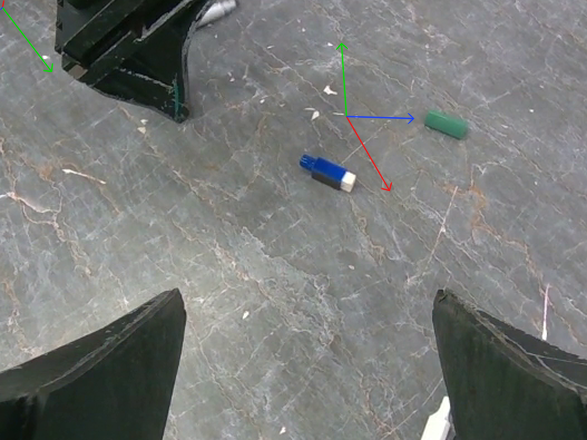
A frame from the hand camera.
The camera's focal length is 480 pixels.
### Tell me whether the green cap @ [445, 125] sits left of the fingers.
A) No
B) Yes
A)

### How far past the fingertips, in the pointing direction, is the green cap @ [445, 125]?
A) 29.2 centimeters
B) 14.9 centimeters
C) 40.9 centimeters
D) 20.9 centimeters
D)

